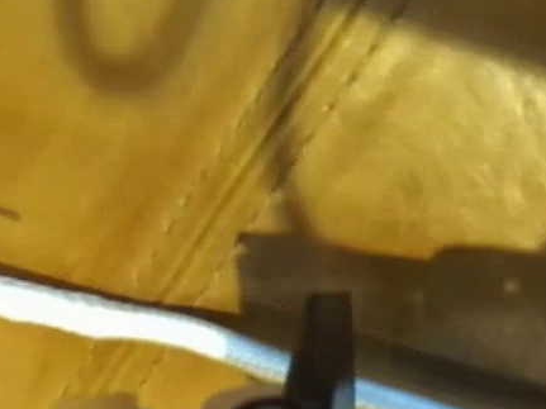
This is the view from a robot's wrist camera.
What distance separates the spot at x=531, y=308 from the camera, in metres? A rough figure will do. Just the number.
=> 0.15
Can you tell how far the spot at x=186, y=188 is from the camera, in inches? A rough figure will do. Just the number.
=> 7
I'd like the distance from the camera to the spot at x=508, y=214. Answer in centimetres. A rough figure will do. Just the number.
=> 15
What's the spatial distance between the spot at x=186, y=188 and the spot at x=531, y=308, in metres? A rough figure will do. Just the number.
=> 0.06
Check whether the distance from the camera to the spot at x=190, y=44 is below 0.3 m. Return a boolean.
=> true
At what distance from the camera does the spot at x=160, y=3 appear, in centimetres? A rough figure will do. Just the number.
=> 16
